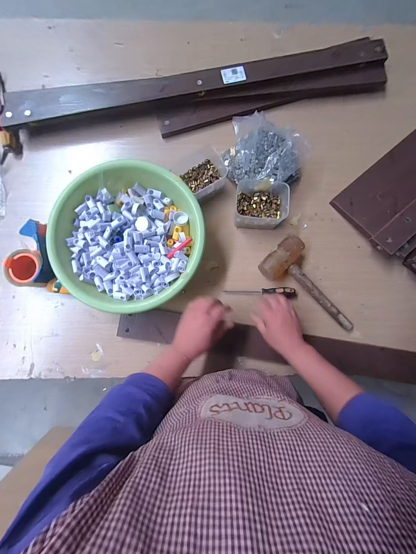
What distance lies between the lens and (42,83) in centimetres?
63.8

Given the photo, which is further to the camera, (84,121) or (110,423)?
(84,121)

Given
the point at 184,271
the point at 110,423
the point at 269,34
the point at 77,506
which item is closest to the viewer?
the point at 77,506

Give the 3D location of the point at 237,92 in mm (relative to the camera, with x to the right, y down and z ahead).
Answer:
(84, -519, 620)

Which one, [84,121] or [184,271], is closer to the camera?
[184,271]

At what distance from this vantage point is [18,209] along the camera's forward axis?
2.013 feet

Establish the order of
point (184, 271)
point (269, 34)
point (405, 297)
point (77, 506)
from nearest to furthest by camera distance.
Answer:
point (77, 506), point (184, 271), point (405, 297), point (269, 34)

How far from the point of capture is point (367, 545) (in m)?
0.149

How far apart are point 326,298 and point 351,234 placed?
0.676 ft

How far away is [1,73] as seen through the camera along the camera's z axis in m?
0.649

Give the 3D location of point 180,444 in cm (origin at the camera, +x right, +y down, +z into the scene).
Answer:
(-2.7, 16.6, 21.9)

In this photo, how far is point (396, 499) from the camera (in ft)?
0.590

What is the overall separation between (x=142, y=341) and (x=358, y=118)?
3.018ft

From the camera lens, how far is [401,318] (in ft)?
1.930

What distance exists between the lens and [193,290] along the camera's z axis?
0.587 metres

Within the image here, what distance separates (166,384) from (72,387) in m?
1.213

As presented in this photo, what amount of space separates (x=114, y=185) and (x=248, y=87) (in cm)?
46.5

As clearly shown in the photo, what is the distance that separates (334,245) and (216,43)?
709mm

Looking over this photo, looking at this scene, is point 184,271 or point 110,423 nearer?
point 110,423

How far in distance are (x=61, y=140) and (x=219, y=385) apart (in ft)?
2.559

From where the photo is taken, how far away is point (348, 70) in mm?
636

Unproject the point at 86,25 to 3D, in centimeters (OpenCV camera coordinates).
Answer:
(-37.6, -78.0, 68.4)

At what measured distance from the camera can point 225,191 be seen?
0.605m
